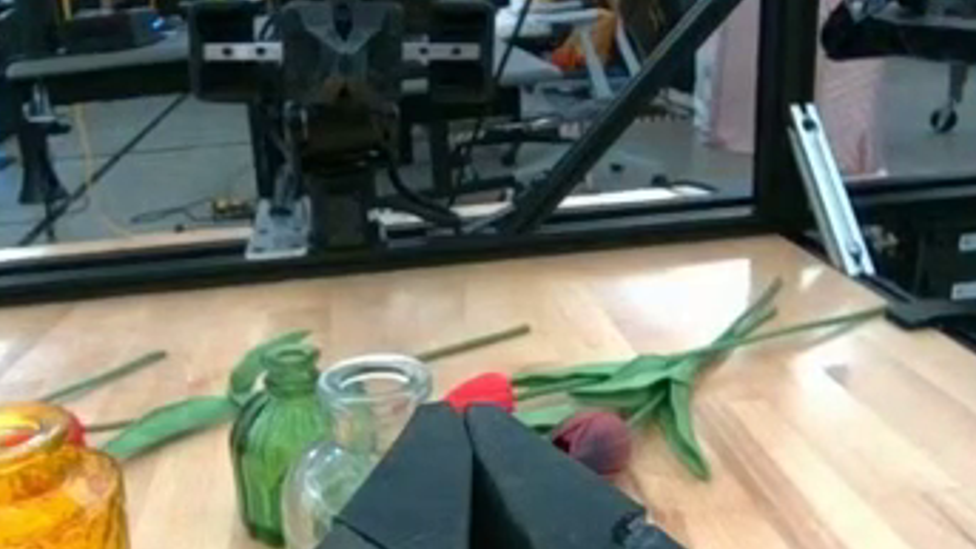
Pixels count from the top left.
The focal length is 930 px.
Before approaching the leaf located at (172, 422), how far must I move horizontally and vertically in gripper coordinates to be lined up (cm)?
Aligning the claw with the leaf located at (172, 422) in the gripper's frame takes 12.5 centimeters to the left and 18.2 centimeters down.
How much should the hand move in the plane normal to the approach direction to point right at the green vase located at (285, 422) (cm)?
The sideways and vertical offset from the gripper's axis to the green vase located at (285, 422) is 5.1 centimeters to the left and 13.2 centimeters down.
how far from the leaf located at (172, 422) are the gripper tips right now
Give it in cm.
My estimate: 42.3 centimeters.
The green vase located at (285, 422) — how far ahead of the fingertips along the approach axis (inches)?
The green vase located at (285, 422) is 10.4 inches ahead.
